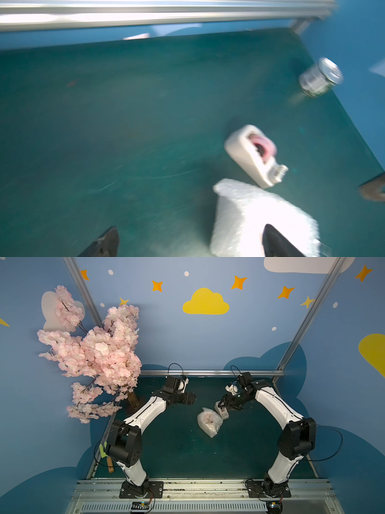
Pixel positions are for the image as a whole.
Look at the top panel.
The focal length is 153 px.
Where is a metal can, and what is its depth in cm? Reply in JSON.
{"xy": [321, 78], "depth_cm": 40.0}
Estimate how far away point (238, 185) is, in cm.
22.5
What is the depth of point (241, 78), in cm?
38.0
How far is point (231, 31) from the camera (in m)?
0.42
